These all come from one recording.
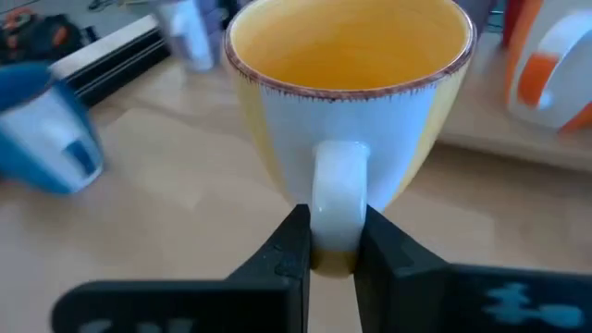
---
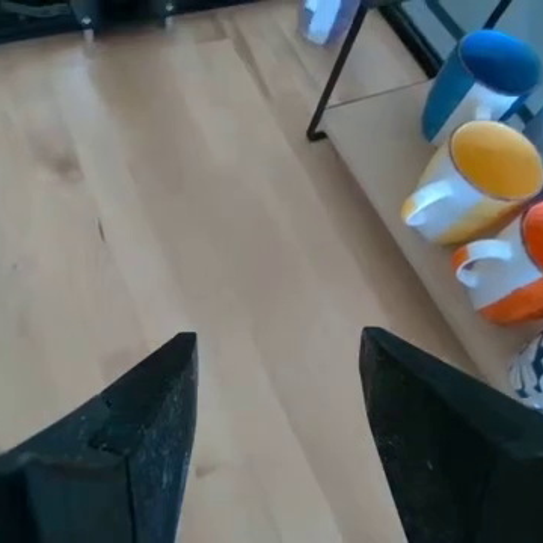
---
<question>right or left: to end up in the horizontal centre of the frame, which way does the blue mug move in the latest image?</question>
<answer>Left</answer>
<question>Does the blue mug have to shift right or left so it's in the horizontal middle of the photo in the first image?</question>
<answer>Right</answer>
